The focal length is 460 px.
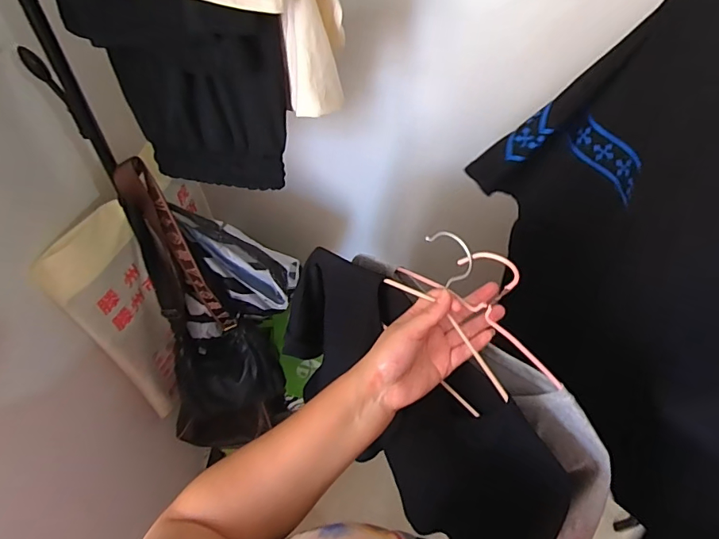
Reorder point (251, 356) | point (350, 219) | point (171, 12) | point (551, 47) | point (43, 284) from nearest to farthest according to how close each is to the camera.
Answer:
point (171, 12), point (43, 284), point (551, 47), point (251, 356), point (350, 219)

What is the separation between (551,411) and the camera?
486 mm

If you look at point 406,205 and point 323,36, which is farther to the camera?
point 406,205

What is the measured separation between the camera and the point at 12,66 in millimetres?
556

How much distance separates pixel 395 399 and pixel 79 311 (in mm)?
511

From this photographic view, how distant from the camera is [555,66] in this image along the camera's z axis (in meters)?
0.729

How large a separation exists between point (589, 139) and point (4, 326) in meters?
0.830

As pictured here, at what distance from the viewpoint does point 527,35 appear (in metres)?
0.693

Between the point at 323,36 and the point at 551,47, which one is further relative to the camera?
the point at 551,47

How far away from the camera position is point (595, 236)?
0.619 metres

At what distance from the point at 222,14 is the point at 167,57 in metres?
0.108

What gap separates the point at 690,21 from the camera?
0.476 metres

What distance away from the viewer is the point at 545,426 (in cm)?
50.3

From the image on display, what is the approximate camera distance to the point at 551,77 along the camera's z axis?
740 mm

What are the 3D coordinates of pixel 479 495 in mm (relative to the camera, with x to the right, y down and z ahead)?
(190, 359, 727)

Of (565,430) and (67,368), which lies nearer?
(565,430)

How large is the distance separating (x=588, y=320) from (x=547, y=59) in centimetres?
41.1

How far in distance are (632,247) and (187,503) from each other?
1.913 ft

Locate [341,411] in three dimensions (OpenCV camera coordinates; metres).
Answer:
(-0.017, 0.136, 0.439)

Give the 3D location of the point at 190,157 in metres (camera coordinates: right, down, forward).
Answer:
(-0.224, -0.149, 0.608)

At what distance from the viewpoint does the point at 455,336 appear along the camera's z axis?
1.578 feet

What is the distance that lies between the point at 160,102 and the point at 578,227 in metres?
0.570

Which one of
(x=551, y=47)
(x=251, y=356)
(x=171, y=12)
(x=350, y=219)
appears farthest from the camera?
(x=350, y=219)
